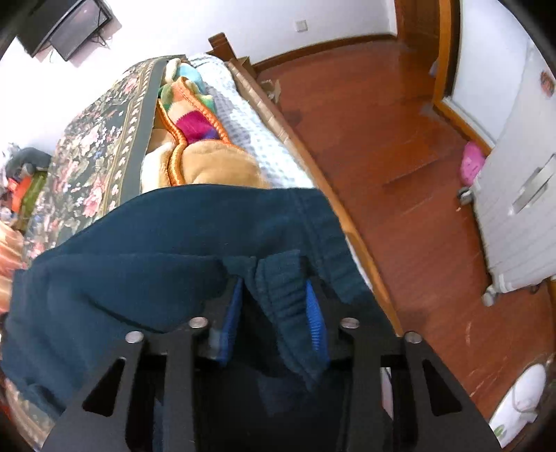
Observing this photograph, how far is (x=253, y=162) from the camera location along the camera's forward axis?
186mm

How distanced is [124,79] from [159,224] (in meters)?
0.53

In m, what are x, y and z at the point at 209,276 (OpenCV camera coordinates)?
(-0.035, 0.025, 0.115)

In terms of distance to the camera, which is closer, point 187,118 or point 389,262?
point 187,118

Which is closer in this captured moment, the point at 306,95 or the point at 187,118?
the point at 187,118

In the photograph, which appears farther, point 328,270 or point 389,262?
point 389,262

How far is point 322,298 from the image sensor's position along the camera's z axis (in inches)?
3.72

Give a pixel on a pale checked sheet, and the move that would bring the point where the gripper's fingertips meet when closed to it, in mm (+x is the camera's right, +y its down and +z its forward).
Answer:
[264,146], offset (-11, -139, 117)

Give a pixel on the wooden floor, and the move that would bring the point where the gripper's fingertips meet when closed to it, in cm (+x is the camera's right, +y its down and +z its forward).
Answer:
[382, 122], offset (45.1, -48.5, 58.4)

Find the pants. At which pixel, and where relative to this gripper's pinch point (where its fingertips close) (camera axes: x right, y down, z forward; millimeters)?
[139, 243], offset (-93, -28, -1)

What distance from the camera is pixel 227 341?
0.07m

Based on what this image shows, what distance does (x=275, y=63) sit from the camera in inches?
45.48

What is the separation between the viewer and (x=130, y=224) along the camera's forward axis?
133 mm

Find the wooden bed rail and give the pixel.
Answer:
(348, 226)

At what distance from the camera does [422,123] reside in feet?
2.15

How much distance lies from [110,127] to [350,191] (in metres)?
0.65

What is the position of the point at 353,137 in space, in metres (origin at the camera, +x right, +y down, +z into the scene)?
(0.307, -0.358, 0.720)

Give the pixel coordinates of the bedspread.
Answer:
(90, 139)

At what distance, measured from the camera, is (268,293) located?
4.60 inches

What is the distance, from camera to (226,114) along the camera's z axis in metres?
0.29

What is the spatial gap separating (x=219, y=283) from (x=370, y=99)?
1.05 meters

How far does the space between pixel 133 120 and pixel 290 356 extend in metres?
0.31
